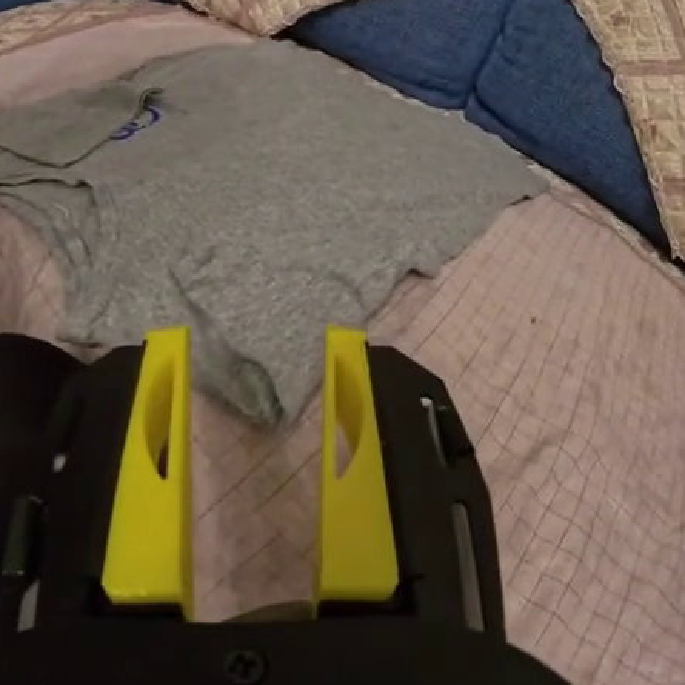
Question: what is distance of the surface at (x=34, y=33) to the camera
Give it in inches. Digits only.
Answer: 24.3

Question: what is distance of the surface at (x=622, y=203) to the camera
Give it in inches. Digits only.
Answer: 22.5

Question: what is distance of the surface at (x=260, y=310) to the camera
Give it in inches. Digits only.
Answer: 11.9

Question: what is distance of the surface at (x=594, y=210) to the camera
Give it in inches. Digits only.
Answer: 23.3

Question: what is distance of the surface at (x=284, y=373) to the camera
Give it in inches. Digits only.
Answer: 11.0

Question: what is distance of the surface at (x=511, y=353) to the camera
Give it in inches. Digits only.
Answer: 13.9

